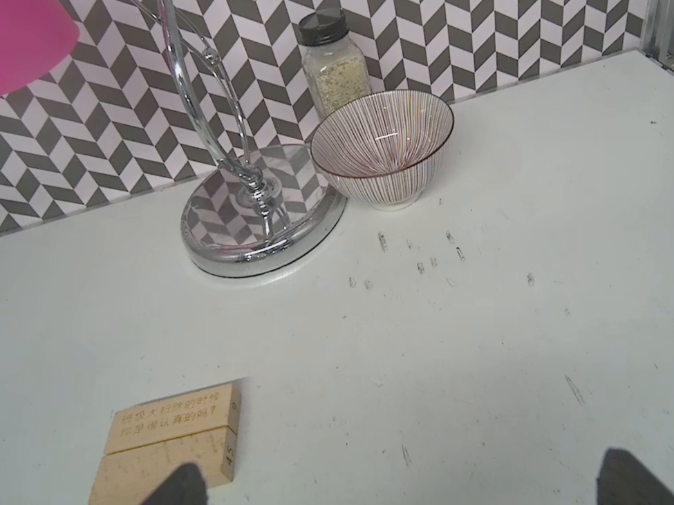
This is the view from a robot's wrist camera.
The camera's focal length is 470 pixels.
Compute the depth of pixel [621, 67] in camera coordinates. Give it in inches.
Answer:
17.1 inches
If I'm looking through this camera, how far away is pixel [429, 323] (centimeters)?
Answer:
29.8 centimeters
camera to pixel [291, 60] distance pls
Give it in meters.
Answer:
0.465 meters
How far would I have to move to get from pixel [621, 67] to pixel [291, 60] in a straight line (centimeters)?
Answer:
33.6 centimeters
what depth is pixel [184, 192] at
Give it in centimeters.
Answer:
47.8 centimeters
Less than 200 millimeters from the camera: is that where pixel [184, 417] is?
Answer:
no
